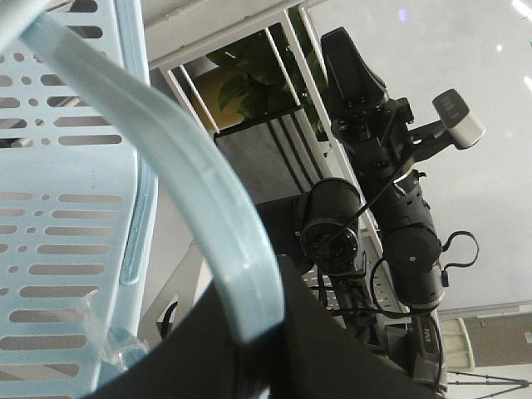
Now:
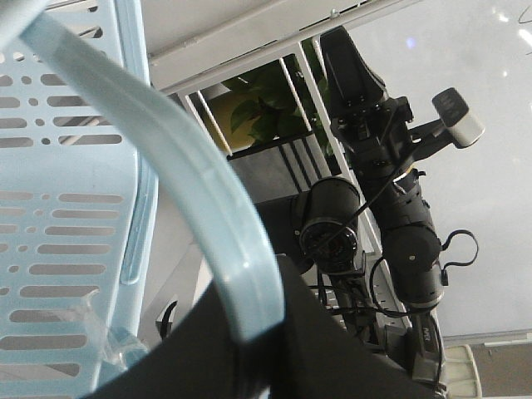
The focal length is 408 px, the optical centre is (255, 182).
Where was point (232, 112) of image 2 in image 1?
[220, 89]
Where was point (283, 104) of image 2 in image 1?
[272, 79]
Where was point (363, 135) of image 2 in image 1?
moved
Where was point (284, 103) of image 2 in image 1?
[273, 78]
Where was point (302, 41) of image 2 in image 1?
[289, 10]
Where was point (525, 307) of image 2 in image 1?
[518, 280]
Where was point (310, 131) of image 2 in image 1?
[299, 106]
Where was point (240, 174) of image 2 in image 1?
[227, 152]
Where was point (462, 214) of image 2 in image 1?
[455, 187]
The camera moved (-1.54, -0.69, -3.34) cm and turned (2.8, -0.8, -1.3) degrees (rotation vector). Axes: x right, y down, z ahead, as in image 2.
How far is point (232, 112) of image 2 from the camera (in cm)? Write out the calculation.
In image 1: (220, 89)
Lens distortion: small
With the camera's turn undone = (220, 89) rotated by (-2.8, 0.8, 1.3) degrees = (228, 109)
Shift in x = 228 - 232 = -4 px, too small to triangulate
Depth by eye ~ 180.6 cm
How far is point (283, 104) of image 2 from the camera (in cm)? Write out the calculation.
In image 1: (272, 79)
Lens distortion: small
With the camera's turn undone = (272, 79) rotated by (-2.8, 0.8, 1.3) degrees = (280, 100)
Shift in y = 100 - 104 = -4 px, too small to triangulate
Depth by eye ~ 164.7 cm
